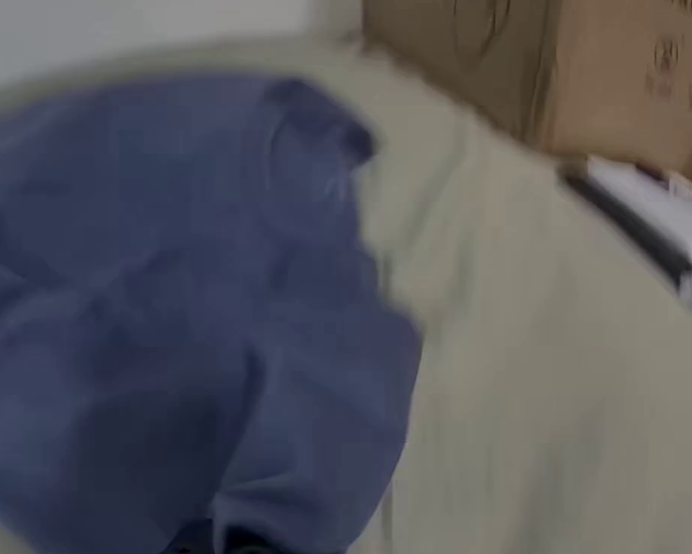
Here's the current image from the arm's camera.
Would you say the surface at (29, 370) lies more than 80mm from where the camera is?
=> Yes
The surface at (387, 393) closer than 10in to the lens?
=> Yes
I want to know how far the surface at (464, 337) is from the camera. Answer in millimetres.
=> Roughly 178mm from the viewpoint.
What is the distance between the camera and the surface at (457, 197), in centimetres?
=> I'd estimate 26.3cm.
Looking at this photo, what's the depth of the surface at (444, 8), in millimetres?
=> I'd say 511mm.
